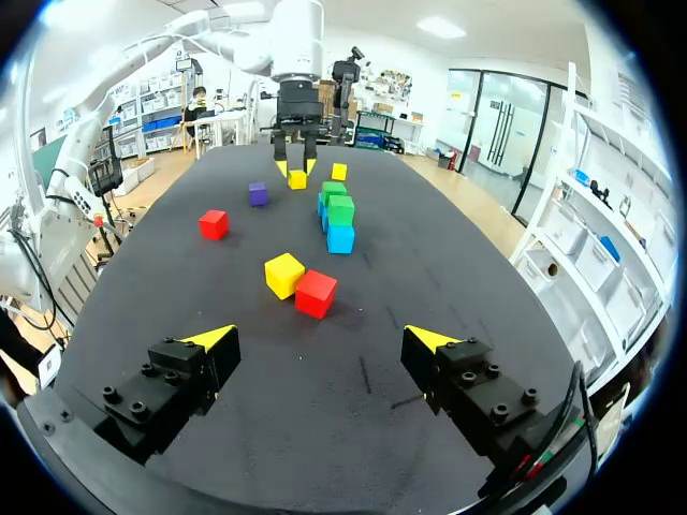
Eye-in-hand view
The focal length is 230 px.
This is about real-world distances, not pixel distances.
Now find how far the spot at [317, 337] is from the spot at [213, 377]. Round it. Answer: 14 centimeters.
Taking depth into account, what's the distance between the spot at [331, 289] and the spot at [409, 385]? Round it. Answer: 12 centimeters.
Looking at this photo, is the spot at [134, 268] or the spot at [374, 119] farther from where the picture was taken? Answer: The spot at [374, 119].
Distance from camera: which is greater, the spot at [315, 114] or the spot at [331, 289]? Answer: The spot at [315, 114].
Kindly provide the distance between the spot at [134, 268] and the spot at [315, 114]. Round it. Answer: 36 centimeters.
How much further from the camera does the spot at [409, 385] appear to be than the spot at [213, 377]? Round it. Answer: 9 centimeters.
